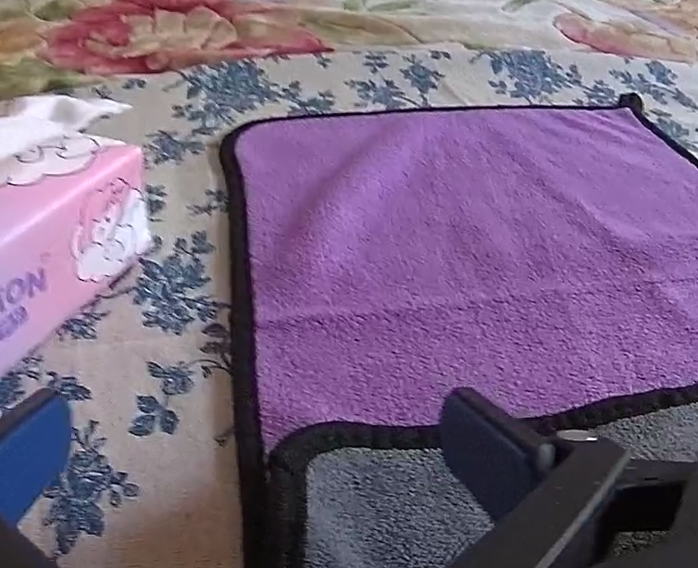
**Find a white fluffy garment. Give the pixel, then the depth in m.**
not in frame

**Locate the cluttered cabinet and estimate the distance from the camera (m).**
not in this picture

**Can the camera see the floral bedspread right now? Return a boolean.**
true

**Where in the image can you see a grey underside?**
374,497

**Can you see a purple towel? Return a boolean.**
true

